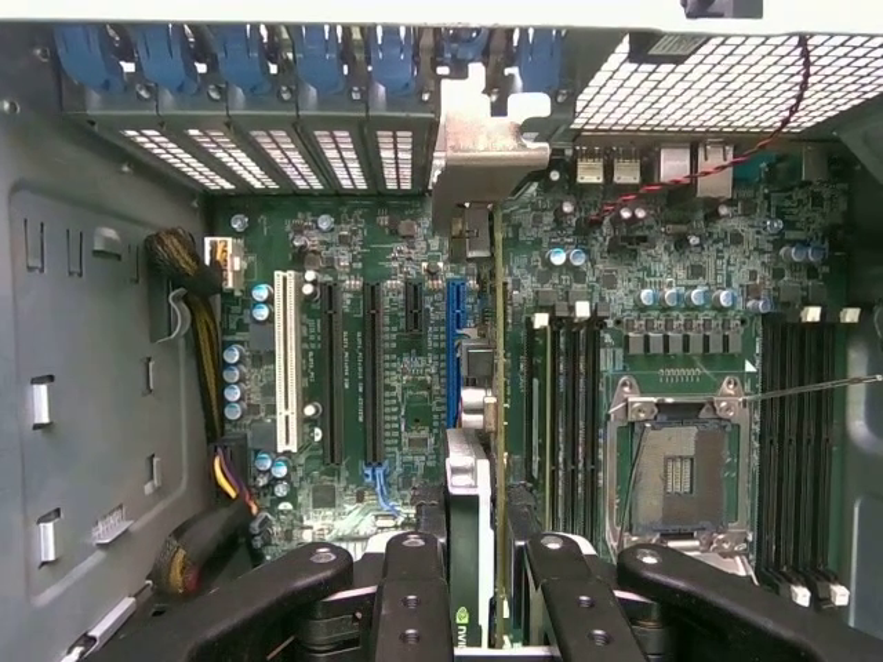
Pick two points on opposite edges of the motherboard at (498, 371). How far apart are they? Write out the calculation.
True size ~ 29.9 cm
Opposite edges: (224, 364), (813, 380)
Size in pixels = sqrt((813 - 224)**2 + (380 - 364)**2) = 589 px
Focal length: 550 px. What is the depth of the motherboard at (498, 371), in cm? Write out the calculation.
Distance = focal length * true size / size in pixels = 550 * 29.9 / 589 = 27.9 cm
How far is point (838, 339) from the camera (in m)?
0.280
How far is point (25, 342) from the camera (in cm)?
14.2
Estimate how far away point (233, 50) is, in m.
0.142
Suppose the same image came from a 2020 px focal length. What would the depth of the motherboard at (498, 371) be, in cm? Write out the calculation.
Distance = focal length * true size / size in pixels = 2020 * 29.9 / 589 = 102.5 cm
